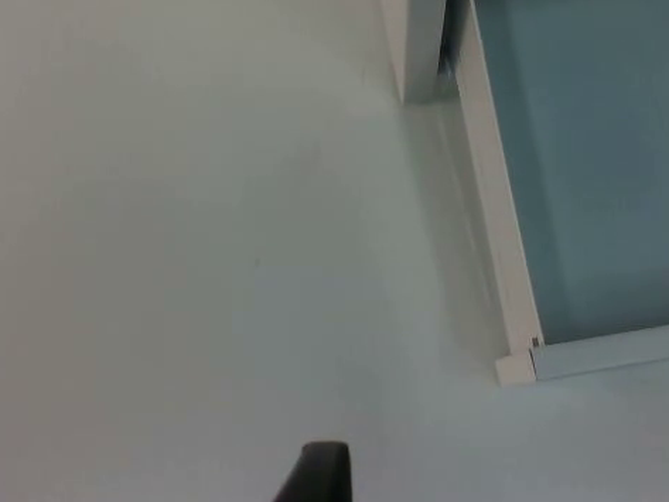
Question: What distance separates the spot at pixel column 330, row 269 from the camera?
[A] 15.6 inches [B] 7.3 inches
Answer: A

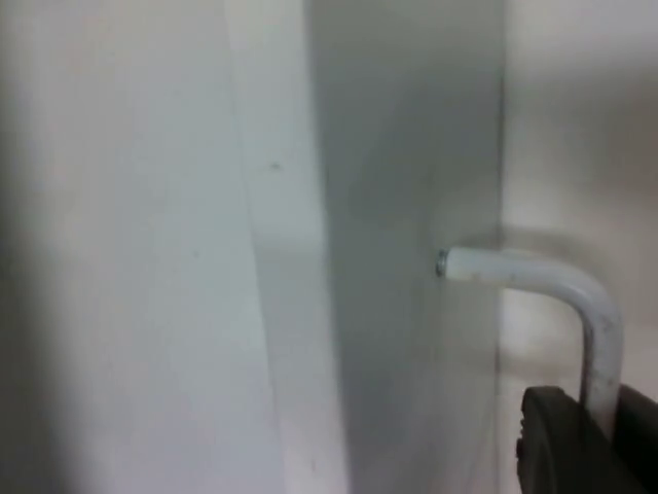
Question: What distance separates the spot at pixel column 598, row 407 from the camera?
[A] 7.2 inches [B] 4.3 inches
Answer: B

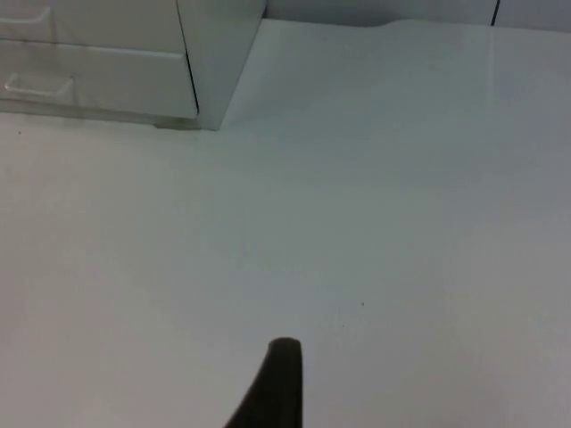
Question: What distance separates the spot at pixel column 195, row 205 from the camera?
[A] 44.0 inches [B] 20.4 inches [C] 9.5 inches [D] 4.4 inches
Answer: B

